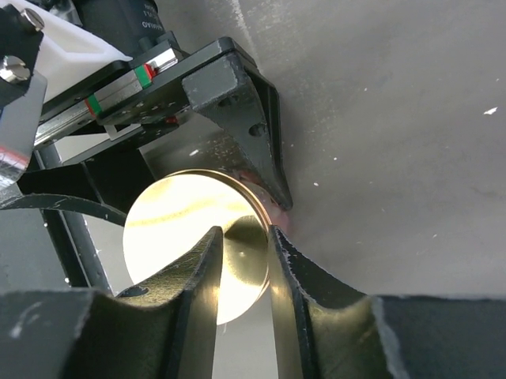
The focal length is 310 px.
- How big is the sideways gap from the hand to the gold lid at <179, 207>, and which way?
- 1.3 inches left
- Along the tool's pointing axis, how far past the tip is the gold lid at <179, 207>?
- 0.6 inches
